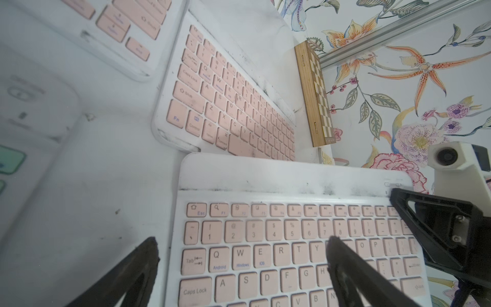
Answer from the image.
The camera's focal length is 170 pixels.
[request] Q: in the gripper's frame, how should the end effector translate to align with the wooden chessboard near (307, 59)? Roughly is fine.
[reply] 0.15 metres to the right / 0.08 metres up
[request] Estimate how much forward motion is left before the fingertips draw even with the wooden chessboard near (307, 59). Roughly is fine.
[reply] 0.40 metres
